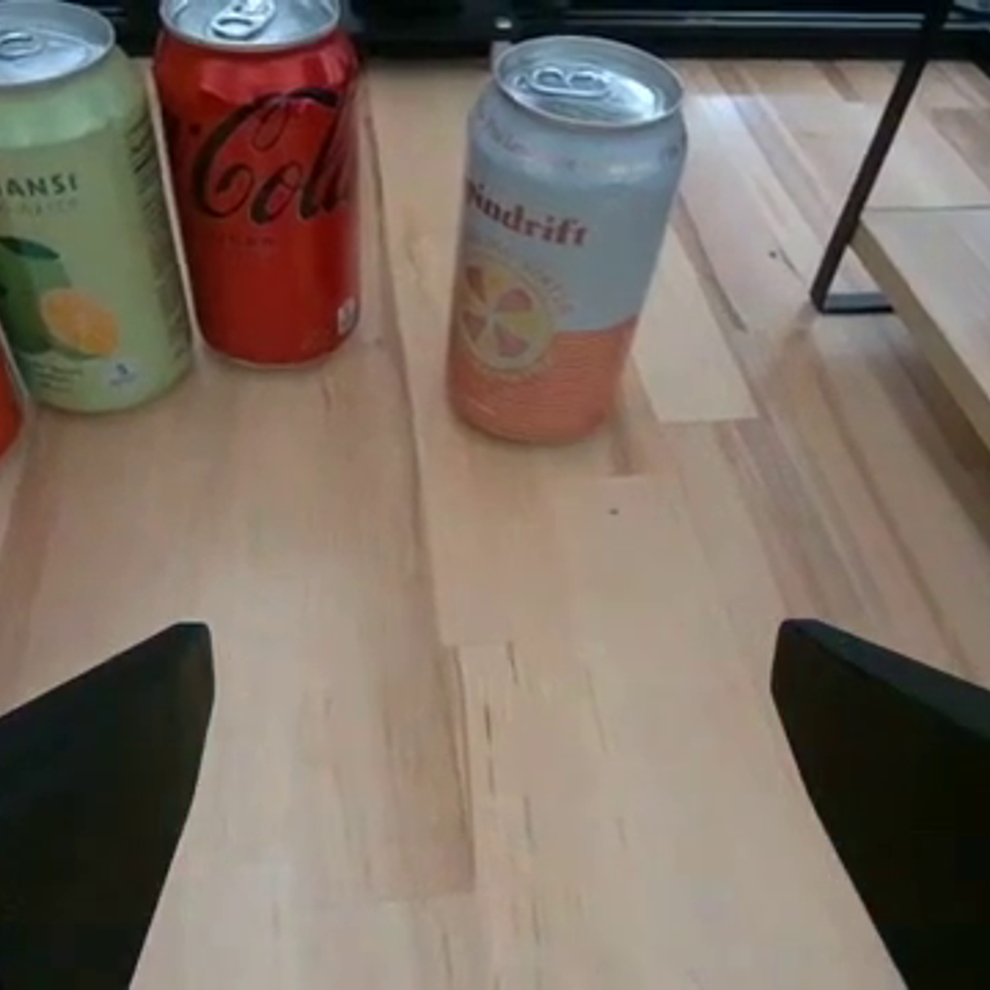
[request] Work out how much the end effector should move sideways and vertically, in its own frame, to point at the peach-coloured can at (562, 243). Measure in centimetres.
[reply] 3.1 to the right and 3.5 up
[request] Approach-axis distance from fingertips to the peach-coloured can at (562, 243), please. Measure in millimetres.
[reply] 176
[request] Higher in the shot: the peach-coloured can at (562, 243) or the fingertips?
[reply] the peach-coloured can at (562, 243)
